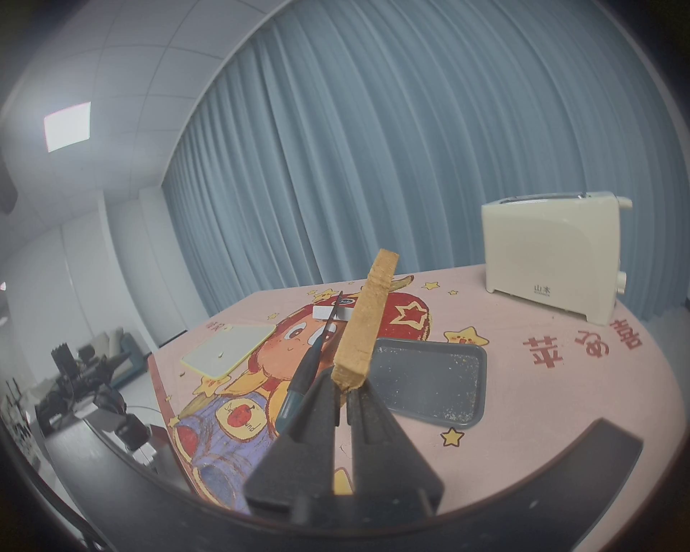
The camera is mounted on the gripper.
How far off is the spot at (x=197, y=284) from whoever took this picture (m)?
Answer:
2.755
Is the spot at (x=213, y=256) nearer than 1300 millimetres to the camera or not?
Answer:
No
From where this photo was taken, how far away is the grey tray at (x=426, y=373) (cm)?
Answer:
19.0
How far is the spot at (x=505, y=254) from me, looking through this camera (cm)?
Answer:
24.1
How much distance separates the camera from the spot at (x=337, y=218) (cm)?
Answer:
109.3
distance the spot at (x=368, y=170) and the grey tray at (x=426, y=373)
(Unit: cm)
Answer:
97.5
